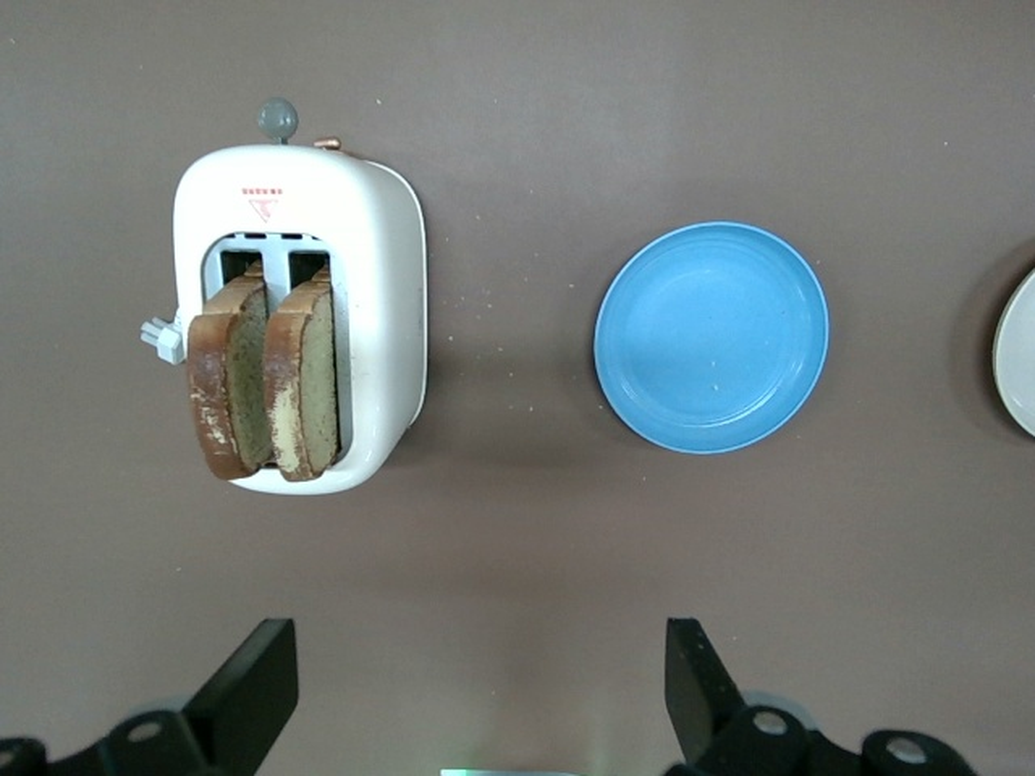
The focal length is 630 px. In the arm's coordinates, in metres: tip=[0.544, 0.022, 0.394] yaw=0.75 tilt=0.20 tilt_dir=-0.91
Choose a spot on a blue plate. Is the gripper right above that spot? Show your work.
Blue plate: at (713, 327)
Going straight down, the gripper lands at: (518, 334)
Offset right in the picture ≈ 0.171 m
Offset up in the picture ≈ 0.003 m
Picture right, in the arm's axes = (cos(yaw), sin(yaw)) = (cos(0.75), sin(0.75)) = (0.732, 0.682)
Picture up, in the arm's axes = (-sin(yaw), cos(yaw)) = (-0.682, 0.732)
Move = offset right × picture right + offset up × picture up = 0.171 × (0.732, 0.682) + 0.003 × (-0.682, 0.732) = (0.123, 0.119) m
Goal = tip + move = (0.544, 0.022) + (0.123, 0.119) = (0.667, 0.141) m
Length of the move = √(0.123² + 0.119²) = 0.171 m
Lined up (within 0.02 m)? 0.171 ≥ 0.02, so no
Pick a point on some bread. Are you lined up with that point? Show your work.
Bread: at (223, 338)
Going straight down, the gripper lands at: (518, 334)
Offset right in the picture ≈ -0.148 m
Offset up in the picture ≈ 0.045 m
Picture right, in the arm's axes = (cos(yaw), sin(yaw)) = (cos(0.75), sin(0.75)) = (0.732, 0.682)
Picture up, in the arm's axes = (-sin(yaw), cos(yaw)) = (-0.682, 0.732)
Move = offset right × picture right + offset up × picture up = -0.148 × (0.732, 0.682) + 0.045 × (-0.682, 0.732) = (-0.139, -0.068) m
Goal = tip + move = (0.544, 0.022) + (-0.139, -0.068) = (0.405, -0.046) m
Length of the move = √((-0.139)² + (-0.068)²) = 0.155 m
Lined up (within 0.02 m)? 0.155 ≥ 0.02, so no
